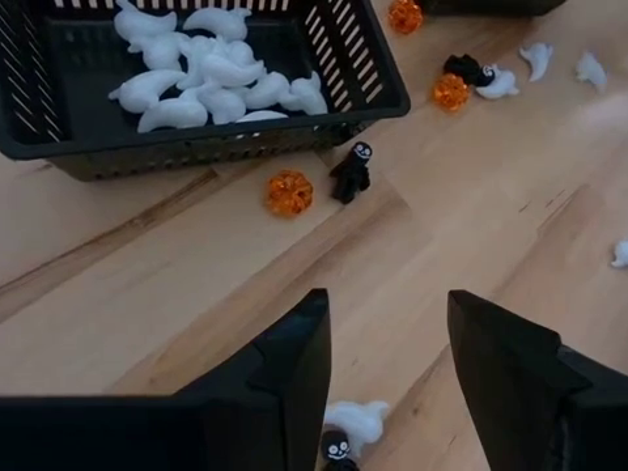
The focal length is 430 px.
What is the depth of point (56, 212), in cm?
17.7
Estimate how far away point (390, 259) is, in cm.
23.0
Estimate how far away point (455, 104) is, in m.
0.279
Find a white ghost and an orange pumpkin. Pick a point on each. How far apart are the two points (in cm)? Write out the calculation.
White ghost: at (359, 421), depth ≈ 18.7 cm
Orange pumpkin: at (288, 191), depth ≈ 21.1 cm
Offset across the image ≈ 11.0 cm
Depth offset = 21.1 − 18.7 = 2.4 cm
Total distance = √(offset across the image² + depth offset²) = √(11.0² + 2.4²) = 11.3 cm
